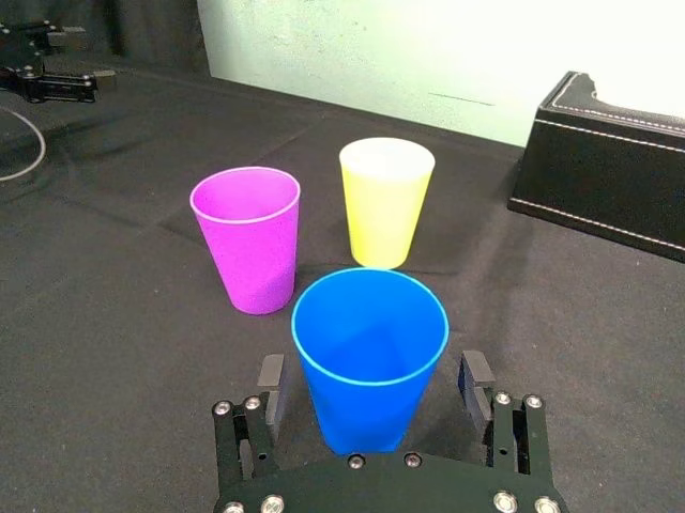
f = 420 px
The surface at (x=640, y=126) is 9.6 cm above the table.
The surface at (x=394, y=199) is 6.8 cm above the table.
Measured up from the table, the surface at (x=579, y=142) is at 7.6 cm.
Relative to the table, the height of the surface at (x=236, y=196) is 6.4 cm.
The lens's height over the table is 20.9 cm.
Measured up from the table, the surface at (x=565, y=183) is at 4.1 cm.
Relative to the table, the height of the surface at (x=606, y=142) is 8.0 cm.
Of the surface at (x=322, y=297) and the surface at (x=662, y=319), the surface at (x=662, y=319) is lower.
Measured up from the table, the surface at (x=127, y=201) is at 0.0 cm.
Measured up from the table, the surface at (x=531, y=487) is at 10.8 cm.
